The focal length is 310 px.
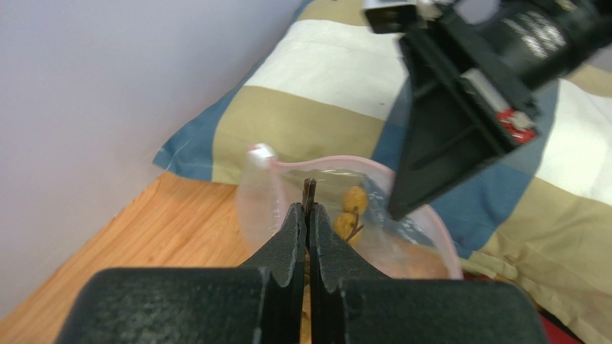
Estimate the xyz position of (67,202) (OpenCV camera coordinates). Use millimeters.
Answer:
(-310, 35, 391)

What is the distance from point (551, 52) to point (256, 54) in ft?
1.534

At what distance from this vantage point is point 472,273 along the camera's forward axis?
40.3 cm

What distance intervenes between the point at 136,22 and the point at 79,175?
0.202m

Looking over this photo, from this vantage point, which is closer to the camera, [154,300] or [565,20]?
[154,300]

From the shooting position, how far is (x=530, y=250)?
33.7 centimetres

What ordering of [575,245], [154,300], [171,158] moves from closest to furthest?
[154,300] < [575,245] < [171,158]

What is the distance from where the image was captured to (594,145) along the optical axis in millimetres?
323

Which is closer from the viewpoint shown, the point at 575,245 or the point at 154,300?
the point at 154,300

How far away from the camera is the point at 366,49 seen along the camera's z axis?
0.397 metres

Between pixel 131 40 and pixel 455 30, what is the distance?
354 mm

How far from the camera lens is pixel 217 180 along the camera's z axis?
412 millimetres

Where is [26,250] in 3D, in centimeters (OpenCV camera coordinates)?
(-35.1, 9.3, 38.0)

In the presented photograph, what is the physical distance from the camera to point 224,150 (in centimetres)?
39.9

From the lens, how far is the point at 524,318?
31 millimetres

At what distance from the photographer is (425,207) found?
213 mm

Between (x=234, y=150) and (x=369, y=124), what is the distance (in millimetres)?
173
